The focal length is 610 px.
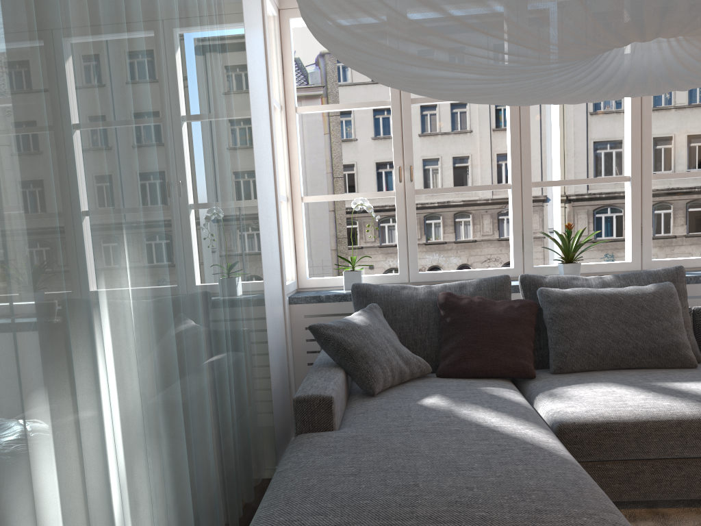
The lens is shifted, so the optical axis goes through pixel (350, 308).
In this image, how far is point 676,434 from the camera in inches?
85.7

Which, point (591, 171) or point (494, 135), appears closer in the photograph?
point (591, 171)

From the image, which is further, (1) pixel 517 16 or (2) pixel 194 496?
(2) pixel 194 496

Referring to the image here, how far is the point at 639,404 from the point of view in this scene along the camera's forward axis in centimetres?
231

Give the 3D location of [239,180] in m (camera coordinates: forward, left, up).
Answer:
(2.45, 0.45, 0.52)

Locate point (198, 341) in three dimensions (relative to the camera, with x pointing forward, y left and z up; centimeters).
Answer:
(184, 46, -10)

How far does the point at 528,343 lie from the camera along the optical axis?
2.85 meters

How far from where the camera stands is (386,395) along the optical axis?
8.56 ft

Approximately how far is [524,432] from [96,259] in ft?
4.80

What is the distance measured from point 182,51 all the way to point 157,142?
412 millimetres

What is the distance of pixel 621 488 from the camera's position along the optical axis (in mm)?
2215

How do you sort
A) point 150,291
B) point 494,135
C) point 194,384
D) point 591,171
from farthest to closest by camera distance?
1. point 494,135
2. point 591,171
3. point 194,384
4. point 150,291

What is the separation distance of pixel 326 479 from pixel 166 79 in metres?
1.21

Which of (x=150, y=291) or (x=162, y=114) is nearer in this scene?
(x=150, y=291)

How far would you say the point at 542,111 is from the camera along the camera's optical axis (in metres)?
53.1

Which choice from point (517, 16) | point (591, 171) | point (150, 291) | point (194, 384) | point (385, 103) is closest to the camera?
point (517, 16)

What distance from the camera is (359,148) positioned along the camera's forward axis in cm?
5984

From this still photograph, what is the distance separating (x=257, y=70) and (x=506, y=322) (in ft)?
5.56

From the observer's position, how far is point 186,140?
182cm

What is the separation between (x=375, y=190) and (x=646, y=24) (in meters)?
60.0

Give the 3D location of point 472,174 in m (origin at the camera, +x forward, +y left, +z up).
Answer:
(56.44, -11.33, 12.51)

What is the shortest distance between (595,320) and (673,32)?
6.37 feet

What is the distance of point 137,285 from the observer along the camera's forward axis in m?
1.42
